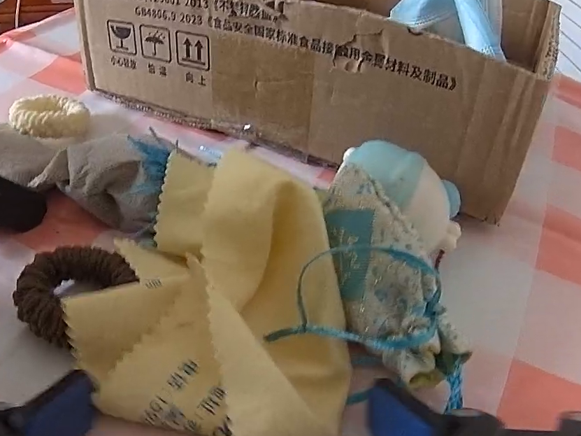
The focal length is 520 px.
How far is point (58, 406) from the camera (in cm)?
10.7
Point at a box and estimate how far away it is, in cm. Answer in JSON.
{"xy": [259, 38], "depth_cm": 22.5}
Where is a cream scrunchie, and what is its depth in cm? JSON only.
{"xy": [46, 115], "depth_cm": 25.6}
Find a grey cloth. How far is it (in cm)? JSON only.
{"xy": [112, 174], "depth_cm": 20.2}
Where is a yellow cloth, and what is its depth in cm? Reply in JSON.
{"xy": [174, 351], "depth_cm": 15.8}
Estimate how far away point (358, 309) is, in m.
0.161
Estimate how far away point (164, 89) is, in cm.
27.6
